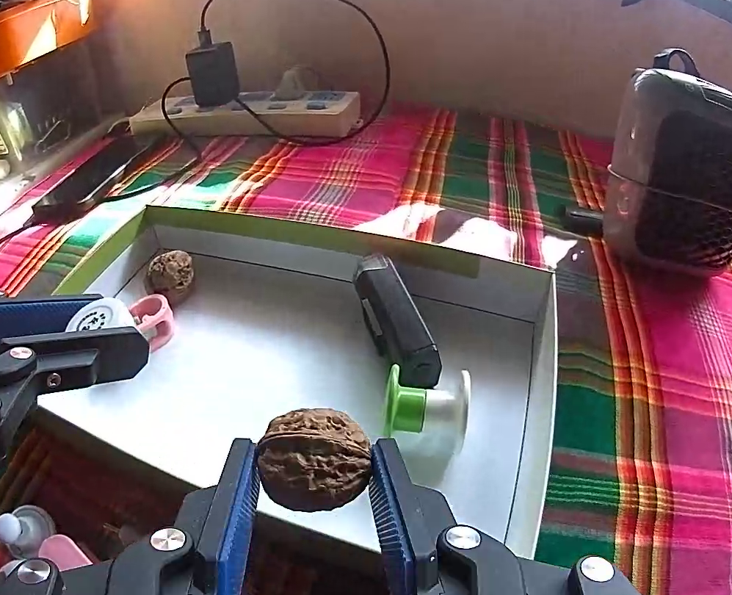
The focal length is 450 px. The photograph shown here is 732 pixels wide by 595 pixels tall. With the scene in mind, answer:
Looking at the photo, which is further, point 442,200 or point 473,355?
point 442,200

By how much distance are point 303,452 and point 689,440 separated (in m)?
0.195

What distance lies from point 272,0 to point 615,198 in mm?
424

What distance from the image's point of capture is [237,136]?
42.5 centimetres

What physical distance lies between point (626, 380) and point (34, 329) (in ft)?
0.876

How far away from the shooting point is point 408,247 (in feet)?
0.729

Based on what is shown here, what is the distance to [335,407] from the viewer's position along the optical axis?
0.625 ft

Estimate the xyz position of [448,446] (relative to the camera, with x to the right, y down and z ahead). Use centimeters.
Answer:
(3.5, 6.0, 17.7)

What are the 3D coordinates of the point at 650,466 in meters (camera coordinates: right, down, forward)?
(0.133, 0.072, 0.167)

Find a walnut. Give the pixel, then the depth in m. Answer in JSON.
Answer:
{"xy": [314, 458], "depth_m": 0.104}

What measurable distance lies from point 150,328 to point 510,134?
39.0 cm

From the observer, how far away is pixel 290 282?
9.81 inches

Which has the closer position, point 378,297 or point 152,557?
point 152,557

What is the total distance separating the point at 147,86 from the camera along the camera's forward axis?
0.535 metres

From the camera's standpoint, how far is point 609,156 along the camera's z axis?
0.411 metres

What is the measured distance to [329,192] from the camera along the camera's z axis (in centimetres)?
32.9

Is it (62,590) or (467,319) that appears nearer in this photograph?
(62,590)

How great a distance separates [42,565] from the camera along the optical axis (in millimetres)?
54
